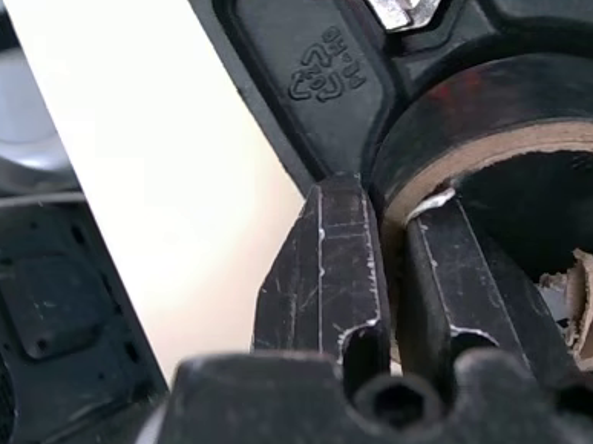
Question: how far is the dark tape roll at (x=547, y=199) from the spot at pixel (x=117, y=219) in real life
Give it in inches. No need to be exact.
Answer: 5 inches

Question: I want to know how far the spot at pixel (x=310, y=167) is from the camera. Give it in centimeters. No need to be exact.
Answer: 11 centimeters

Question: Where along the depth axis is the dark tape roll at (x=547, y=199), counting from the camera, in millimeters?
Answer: 96 millimeters

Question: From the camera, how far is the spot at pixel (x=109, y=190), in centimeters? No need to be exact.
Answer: 17 centimeters

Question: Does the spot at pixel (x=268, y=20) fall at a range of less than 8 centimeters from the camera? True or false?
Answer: false

